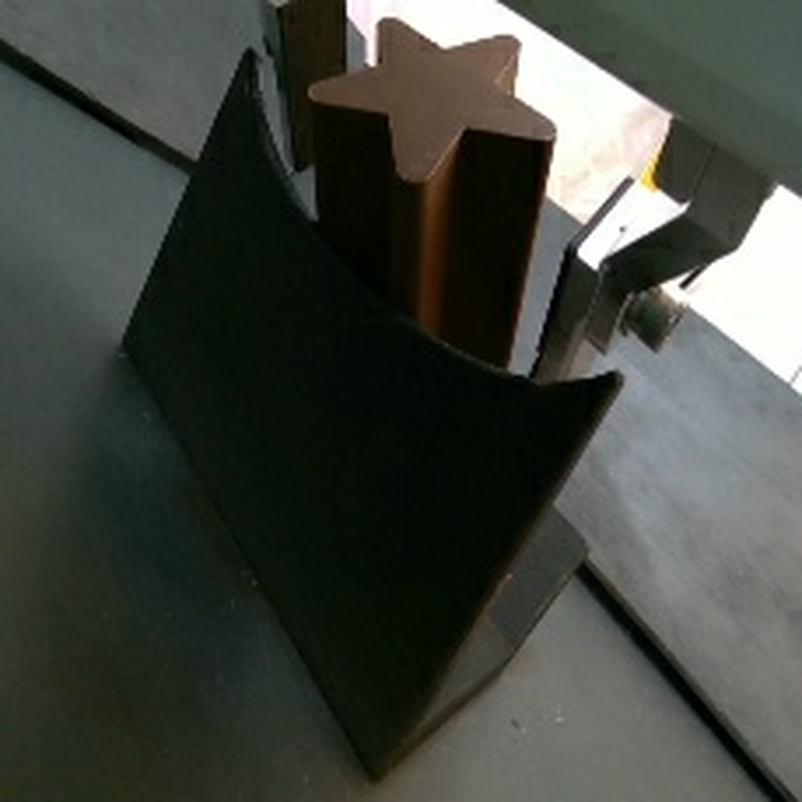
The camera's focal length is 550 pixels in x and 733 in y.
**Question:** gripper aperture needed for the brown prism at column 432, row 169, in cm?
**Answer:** About 4.7 centimetres

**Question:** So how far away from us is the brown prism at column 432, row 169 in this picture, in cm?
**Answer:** About 10.1 centimetres

